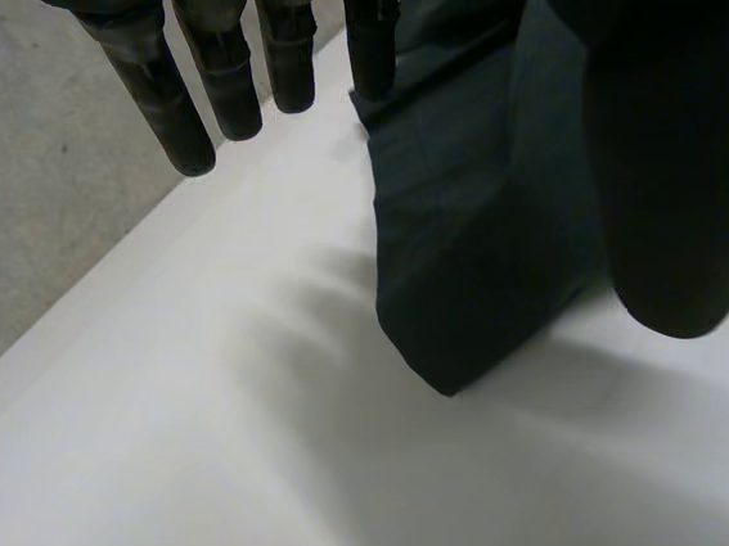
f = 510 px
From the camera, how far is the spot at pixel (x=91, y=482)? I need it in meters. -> About 0.229 meters
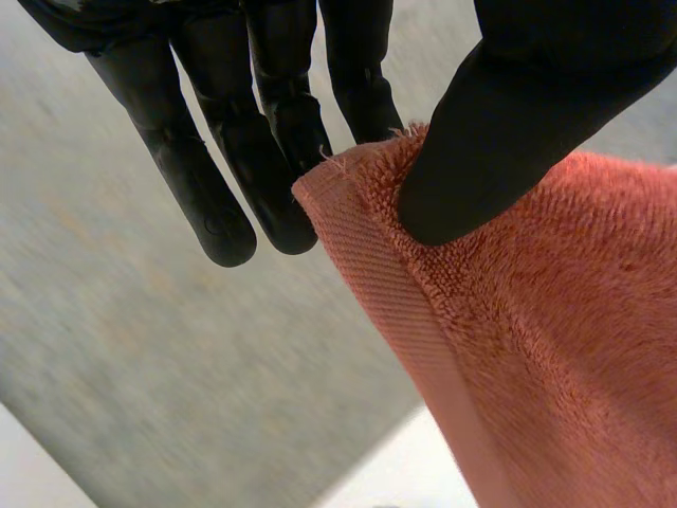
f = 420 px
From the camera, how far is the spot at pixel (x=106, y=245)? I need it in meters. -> About 0.614 meters
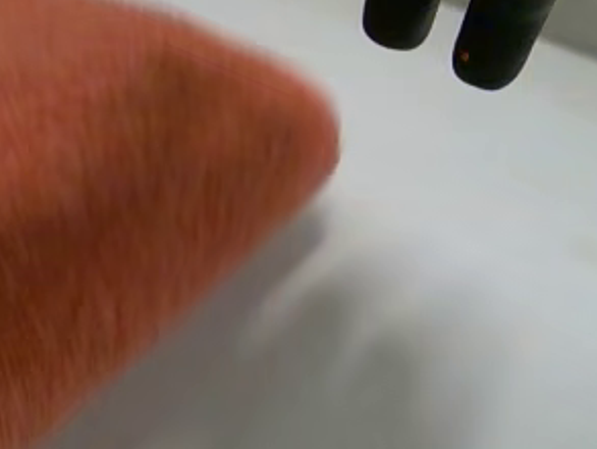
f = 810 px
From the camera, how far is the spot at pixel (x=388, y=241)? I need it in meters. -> About 0.269 meters
